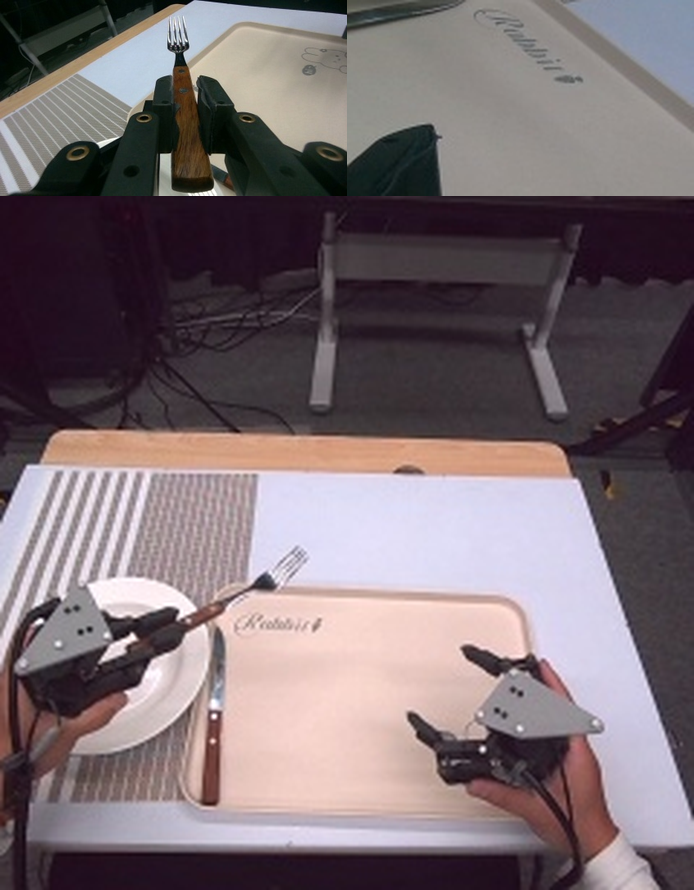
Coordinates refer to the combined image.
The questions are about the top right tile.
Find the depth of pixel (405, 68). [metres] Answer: About 0.268m
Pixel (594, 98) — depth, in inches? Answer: About 10.9in
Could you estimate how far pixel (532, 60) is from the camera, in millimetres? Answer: About 297mm
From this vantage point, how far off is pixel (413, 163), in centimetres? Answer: About 8.2cm
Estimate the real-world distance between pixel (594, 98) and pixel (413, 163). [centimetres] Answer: About 20.6cm
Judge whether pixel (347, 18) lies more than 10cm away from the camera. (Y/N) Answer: Y
